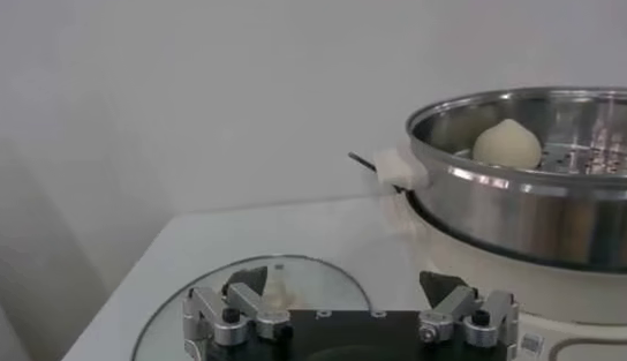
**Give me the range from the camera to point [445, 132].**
around 45.5cm

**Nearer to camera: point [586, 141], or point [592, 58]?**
point [586, 141]

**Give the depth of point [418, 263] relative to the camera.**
around 41.0cm

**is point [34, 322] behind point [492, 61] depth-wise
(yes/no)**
yes

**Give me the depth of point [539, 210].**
around 26.4cm

